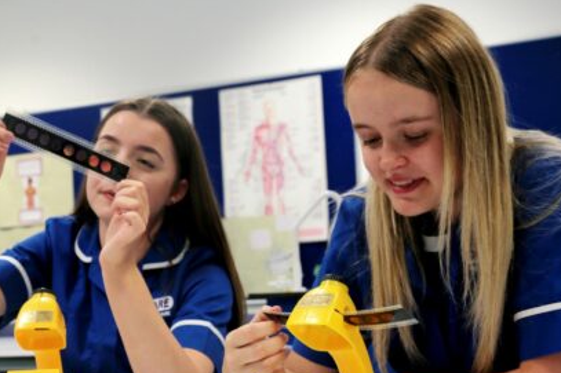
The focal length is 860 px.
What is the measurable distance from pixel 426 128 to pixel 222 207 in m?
3.78

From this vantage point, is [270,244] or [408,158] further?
[270,244]

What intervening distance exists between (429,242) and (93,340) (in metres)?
0.65

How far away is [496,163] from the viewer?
1187 mm

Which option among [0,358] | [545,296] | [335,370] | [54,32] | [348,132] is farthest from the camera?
[54,32]

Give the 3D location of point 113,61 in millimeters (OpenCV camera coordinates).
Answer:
(-1017, -764, 5278)

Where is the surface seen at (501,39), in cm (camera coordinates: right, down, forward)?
(108, -72, 428)

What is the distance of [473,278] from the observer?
121 cm

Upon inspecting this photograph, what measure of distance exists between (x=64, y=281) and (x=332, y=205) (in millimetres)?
3068

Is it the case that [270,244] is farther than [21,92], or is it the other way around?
[21,92]

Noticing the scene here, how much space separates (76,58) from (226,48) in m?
1.05

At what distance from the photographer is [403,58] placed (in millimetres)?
1176

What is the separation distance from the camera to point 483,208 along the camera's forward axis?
1.18 m

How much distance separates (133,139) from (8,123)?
46cm

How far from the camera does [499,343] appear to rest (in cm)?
123

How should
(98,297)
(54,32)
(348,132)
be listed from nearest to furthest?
(98,297), (348,132), (54,32)

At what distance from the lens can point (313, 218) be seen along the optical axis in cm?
468

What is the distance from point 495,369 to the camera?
125cm

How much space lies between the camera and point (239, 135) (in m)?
4.88

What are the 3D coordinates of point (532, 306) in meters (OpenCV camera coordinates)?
(0.33, 0.16, 1.14)

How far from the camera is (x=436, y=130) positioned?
1182mm

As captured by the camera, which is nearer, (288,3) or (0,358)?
(0,358)

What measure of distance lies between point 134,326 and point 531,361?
59 cm
